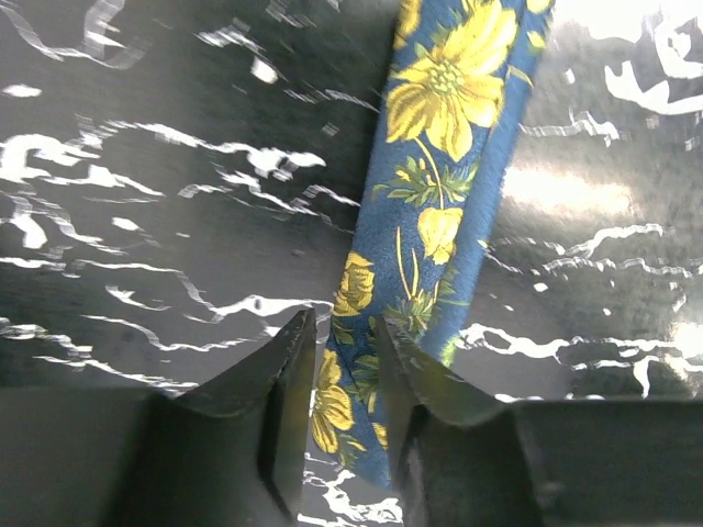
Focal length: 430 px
<question>Tell me the distance from the viewpoint to the point at 453,139. (in centimeters)</question>
<answer>12.4</answer>
<question>Report the depth value at the point at 275,496. (in centimeters)</question>
<answer>6.9</answer>
<question>In terms of depth, which comes first from the camera: the point at 131,131 or the point at 124,244?</question>
<answer>point at 131,131</answer>
<question>Pick the farther one: the point at 123,235 or the point at 550,223.</question>
<answer>point at 123,235</answer>
